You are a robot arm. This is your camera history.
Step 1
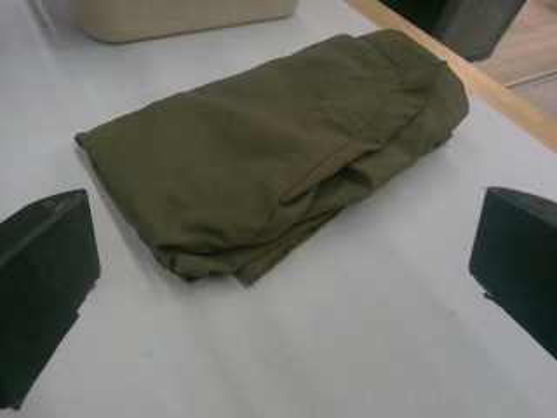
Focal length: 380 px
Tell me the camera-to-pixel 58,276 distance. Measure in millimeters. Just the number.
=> 70
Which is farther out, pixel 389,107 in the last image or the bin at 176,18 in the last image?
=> bin at 176,18 in the last image
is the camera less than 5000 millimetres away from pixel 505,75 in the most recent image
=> Yep.
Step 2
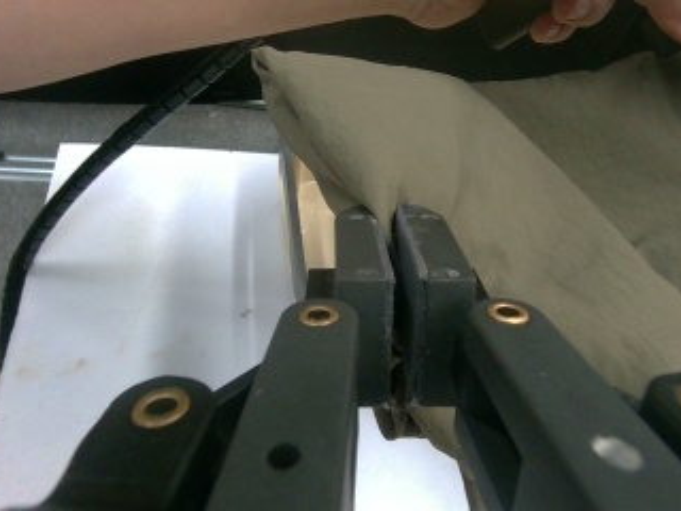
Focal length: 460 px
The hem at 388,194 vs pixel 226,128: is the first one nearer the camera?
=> Yep.
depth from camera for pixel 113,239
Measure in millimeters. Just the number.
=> 317
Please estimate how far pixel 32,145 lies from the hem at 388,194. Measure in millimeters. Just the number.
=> 1373
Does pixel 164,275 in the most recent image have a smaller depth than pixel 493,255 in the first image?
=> Nope.
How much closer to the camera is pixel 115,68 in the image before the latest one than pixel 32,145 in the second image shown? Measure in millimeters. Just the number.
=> 870
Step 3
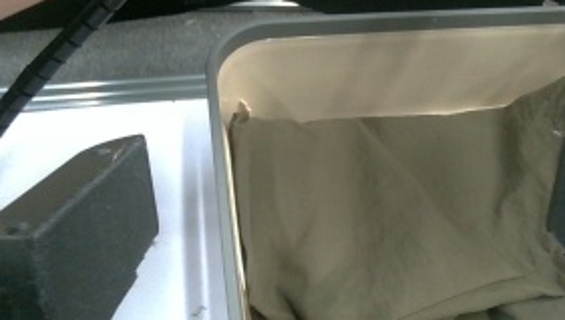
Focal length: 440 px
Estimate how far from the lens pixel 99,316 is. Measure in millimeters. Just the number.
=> 78
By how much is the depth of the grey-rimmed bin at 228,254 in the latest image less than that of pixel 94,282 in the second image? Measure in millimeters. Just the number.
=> 126
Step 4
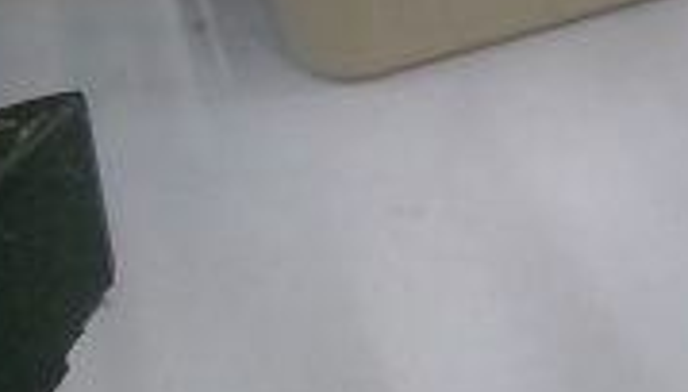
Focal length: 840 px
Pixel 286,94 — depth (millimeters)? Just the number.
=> 335
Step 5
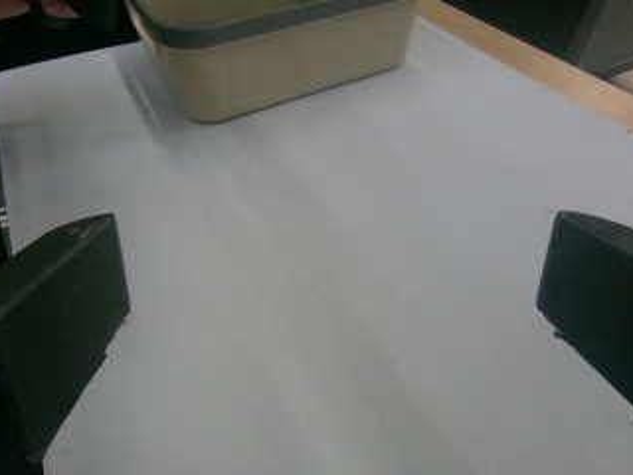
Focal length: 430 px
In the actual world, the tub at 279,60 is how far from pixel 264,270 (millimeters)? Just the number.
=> 200
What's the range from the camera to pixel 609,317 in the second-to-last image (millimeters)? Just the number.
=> 268
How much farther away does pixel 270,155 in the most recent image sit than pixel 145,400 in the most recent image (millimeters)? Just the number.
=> 141
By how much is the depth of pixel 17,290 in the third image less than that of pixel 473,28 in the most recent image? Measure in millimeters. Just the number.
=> 519
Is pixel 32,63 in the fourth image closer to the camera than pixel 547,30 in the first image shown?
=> Yep.
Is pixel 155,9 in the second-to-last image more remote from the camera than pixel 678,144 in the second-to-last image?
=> Yep.
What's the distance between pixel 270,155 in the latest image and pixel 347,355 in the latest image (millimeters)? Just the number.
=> 191
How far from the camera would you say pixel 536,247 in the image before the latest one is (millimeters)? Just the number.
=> 286
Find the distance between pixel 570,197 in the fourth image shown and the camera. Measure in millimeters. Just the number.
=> 296
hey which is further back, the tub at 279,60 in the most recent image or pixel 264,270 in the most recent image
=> tub at 279,60 in the most recent image
